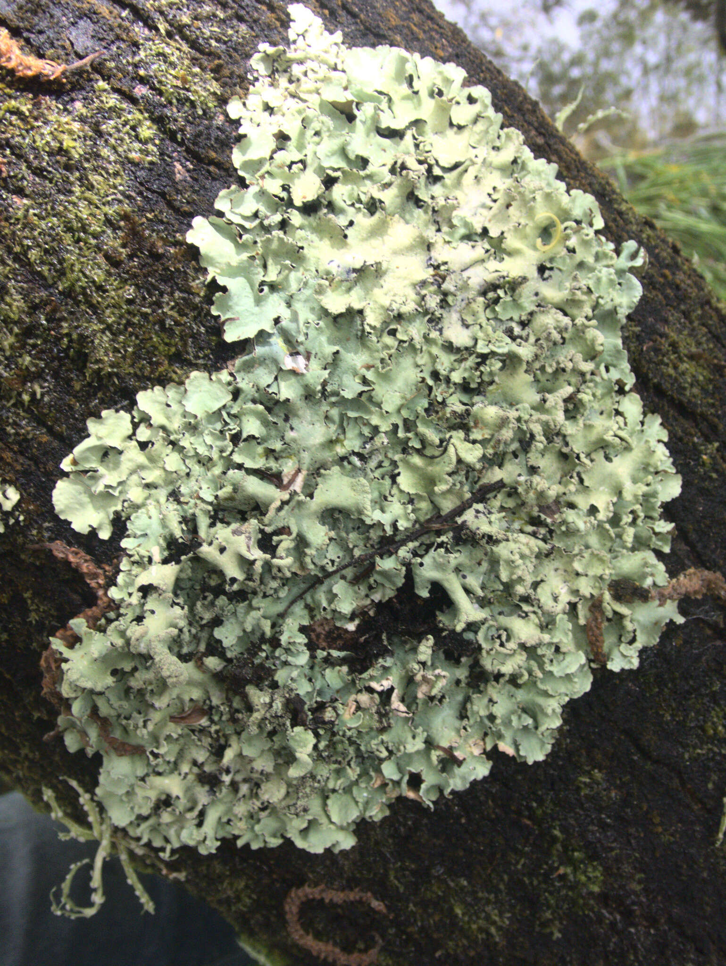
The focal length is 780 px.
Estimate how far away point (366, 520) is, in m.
0.14
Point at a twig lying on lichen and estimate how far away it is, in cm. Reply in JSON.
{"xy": [404, 540], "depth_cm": 14.3}
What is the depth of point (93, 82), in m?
0.14
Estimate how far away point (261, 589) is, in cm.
14.0
